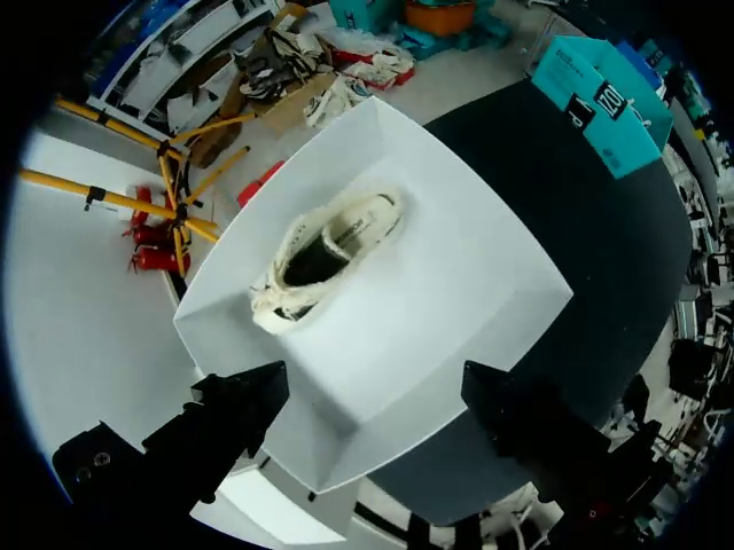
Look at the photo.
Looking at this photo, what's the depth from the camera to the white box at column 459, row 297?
0.330 meters
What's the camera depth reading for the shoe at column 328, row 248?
0.276 meters
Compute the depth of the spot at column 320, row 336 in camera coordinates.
0.355 meters
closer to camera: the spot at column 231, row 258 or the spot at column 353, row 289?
the spot at column 231, row 258
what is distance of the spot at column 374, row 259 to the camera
0.345 meters
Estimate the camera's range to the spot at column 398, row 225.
0.308 meters
